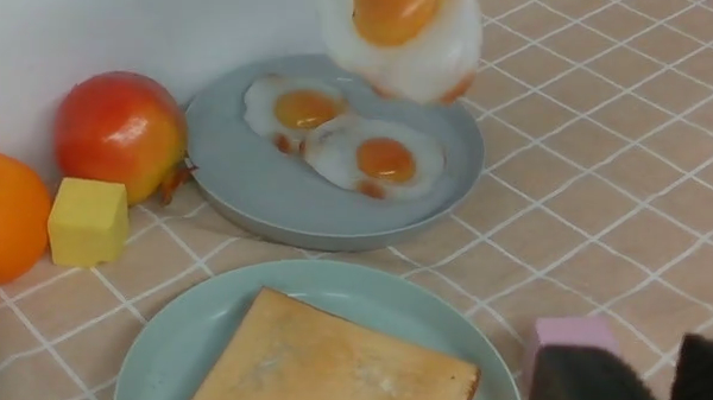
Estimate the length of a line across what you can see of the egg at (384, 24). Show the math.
Real span ≈ 7.1 cm
Opposite edges: (323, 38), (477, 3)
Span in pixels = sqrt((477 - 323)^2 + (38 - 3)^2) = 158 px
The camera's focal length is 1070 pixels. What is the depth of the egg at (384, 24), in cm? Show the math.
Depth = focal length * real span / span in pixels = 1070 * 7.1 / 158 = 48.1 cm
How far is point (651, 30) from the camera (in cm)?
86.5
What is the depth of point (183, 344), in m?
0.557
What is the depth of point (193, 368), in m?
0.545
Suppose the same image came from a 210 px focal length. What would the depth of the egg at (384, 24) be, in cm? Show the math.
Depth = focal length * real span / span in pixels = 210 * 7.1 / 158 = 9.4 cm
